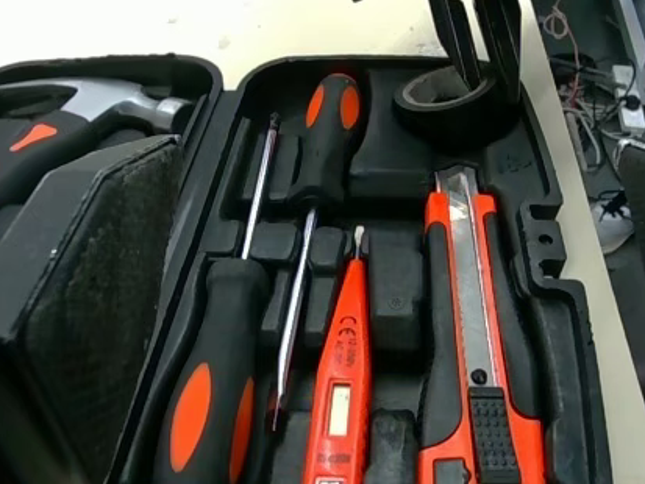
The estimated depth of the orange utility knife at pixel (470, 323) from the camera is 21.0 centimeters.
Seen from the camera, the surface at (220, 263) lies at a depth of 23.5 centimeters.
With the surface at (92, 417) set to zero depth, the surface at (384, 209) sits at 19.3 centimeters.
